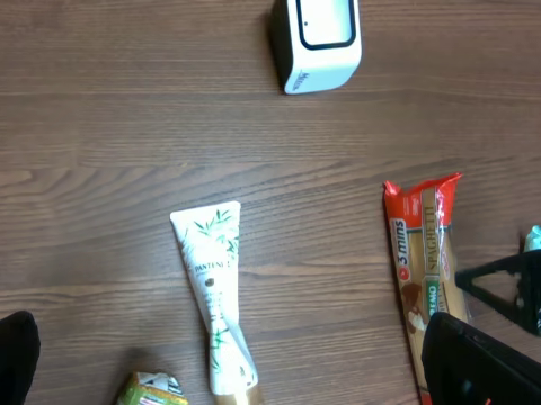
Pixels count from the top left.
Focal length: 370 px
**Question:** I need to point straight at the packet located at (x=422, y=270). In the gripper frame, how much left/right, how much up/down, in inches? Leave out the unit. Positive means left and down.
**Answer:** -8.9, +7.1

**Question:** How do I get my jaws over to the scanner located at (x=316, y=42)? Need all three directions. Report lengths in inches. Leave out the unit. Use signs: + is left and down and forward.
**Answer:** -4.1, -2.2, +15.1

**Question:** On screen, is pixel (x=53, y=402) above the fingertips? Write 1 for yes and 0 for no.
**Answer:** 0

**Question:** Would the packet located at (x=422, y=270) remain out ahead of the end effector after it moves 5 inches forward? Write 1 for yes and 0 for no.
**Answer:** 1

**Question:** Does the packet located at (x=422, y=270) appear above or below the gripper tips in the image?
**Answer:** above

